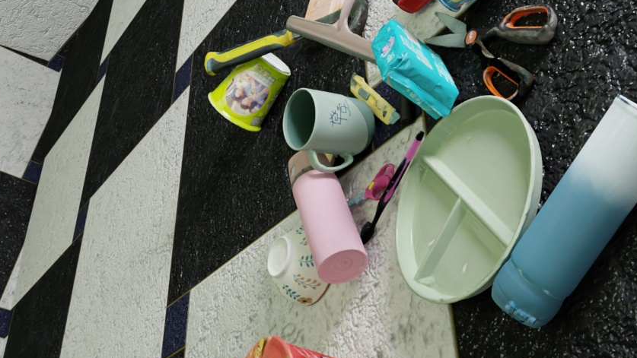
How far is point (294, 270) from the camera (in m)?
0.94
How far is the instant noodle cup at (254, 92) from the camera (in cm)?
124.7
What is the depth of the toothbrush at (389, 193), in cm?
86.3
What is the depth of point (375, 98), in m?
0.98
